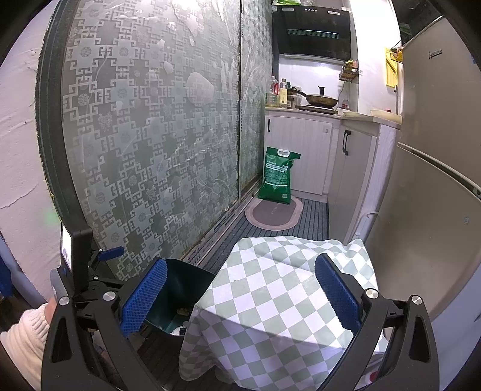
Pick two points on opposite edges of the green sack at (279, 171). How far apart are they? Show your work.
True size: about 41.7 cm
Endpoints: (274, 201), (284, 149)
Size in pixels = sqrt((284 - 274)^2 + (201 - 149)^2) = 53 px
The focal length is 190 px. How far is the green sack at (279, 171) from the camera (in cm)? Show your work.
Distance = focal length * true size / size in pixels = 190 * 41.7 / 53 = 149.5 cm
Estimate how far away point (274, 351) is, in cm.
18.8
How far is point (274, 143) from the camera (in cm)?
140.8
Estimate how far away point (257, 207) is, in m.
1.36
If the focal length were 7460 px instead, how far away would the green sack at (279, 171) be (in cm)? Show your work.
Distance = focal length * true size / size in pixels = 7460 * 41.7 / 53 = 5869.5 cm
